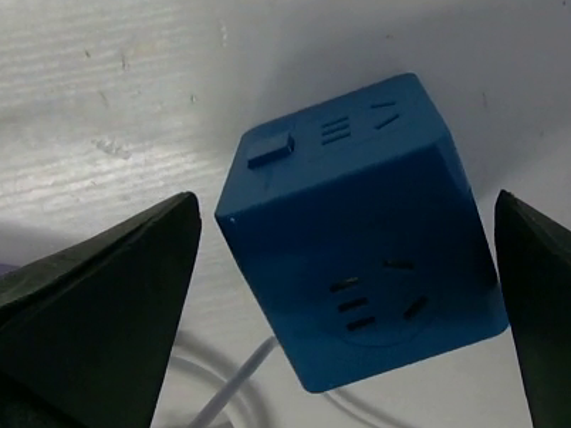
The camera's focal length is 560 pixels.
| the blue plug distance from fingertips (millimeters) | 21 |
